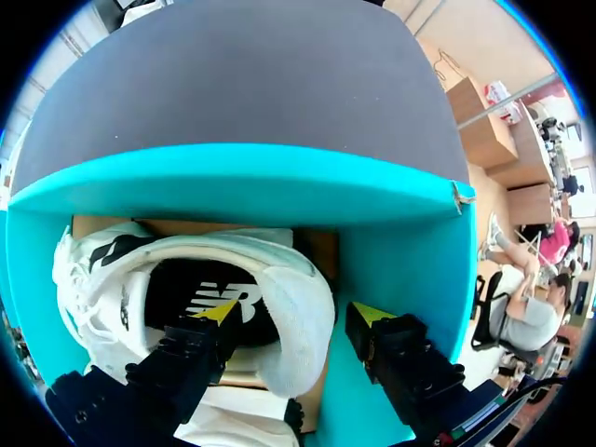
[request] Depth estimate for point 441,213, please. Measure in millimeters. Digits only.
[reply] 54
[request] Is point 374,95 or point 417,254 the nearer one?
[reply] point 417,254
[request] Compared to point 262,303, how much farther from the lens is point 339,287 (millimeters)? Digits only.
[reply] 47
[request] How far is point 337,113 from where the picture was taken (millimeters)? Digits only.
[reply] 192
